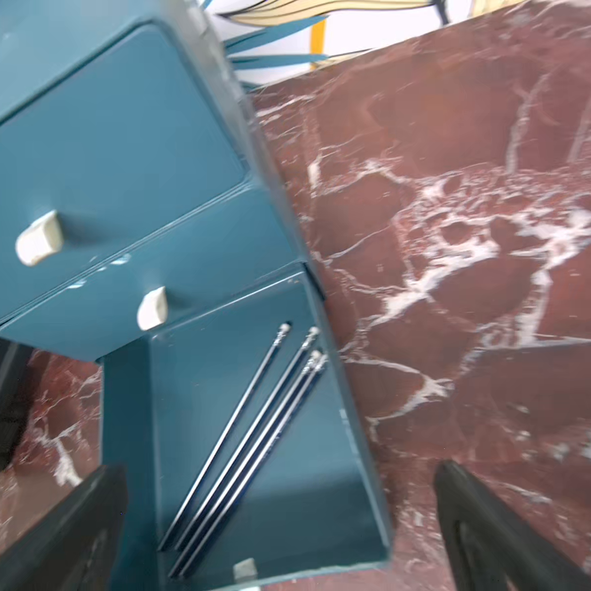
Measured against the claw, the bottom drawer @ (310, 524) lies right.
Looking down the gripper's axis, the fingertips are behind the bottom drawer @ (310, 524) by 0.08 metres.
